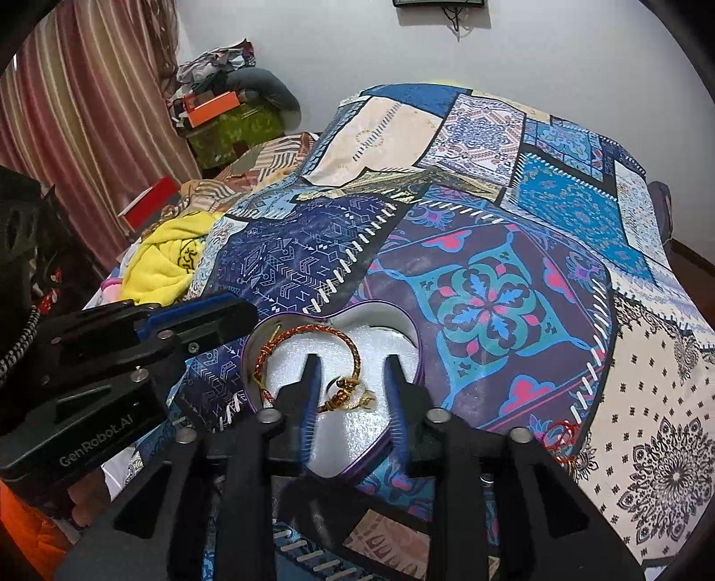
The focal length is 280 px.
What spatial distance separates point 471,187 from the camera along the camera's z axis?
28.6 centimetres

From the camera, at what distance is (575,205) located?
12.59 inches

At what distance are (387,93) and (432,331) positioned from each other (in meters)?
0.592

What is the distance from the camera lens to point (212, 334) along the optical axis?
110mm

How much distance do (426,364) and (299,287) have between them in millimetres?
114

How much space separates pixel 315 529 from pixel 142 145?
1.940 m

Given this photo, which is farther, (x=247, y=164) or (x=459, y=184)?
(x=247, y=164)

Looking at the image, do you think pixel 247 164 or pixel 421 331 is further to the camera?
pixel 247 164

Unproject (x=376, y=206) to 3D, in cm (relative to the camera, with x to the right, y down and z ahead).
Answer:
(2.7, -8.5, 25.2)

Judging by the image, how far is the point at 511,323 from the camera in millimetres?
155

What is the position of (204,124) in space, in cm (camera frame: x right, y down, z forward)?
(-78.7, -93.5, 114.6)

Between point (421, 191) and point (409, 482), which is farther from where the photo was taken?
point (421, 191)

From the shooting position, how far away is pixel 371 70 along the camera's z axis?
1.039 m

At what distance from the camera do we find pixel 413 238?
0.214 meters

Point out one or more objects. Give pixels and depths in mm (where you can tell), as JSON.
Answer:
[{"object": "red thread bracelet", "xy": [561, 438]}, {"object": "bedspread", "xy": [492, 286], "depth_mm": 172}, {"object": "orange-gold braided bracelet", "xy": [313, 333]}, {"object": "purple heart-shaped tin", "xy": [416, 344], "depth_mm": 137}]

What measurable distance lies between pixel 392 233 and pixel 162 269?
1.276 ft

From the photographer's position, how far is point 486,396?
14.0 centimetres

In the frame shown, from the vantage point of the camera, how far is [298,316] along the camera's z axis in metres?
0.167
